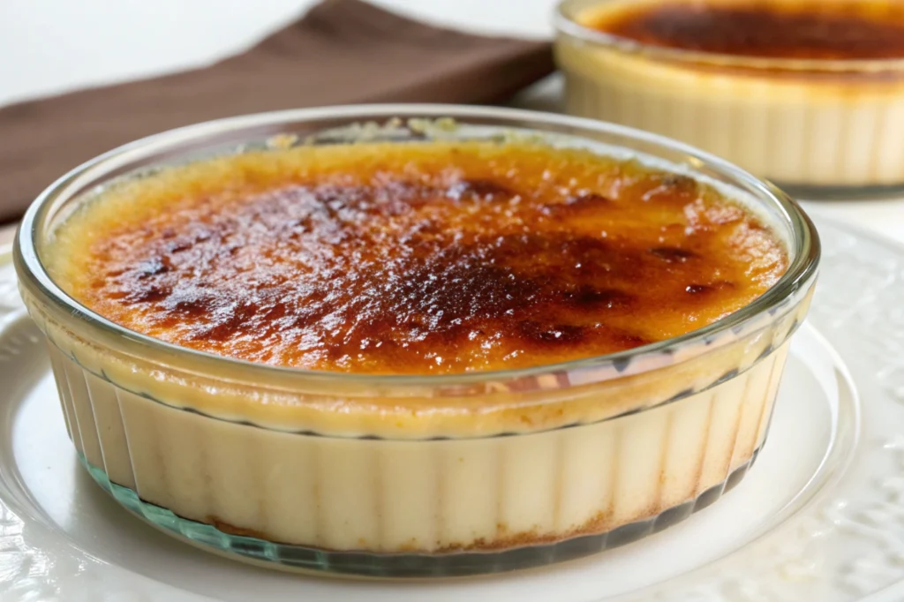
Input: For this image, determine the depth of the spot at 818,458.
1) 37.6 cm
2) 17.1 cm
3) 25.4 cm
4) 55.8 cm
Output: 3
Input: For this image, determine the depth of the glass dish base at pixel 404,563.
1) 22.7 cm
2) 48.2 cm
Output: 1
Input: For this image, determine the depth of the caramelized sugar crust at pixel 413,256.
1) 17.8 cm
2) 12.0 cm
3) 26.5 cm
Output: 3
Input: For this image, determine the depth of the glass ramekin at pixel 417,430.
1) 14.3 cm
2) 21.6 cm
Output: 2
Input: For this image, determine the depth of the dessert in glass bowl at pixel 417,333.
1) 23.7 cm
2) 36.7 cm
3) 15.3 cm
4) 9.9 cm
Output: 1
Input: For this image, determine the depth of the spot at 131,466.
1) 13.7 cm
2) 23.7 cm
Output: 2
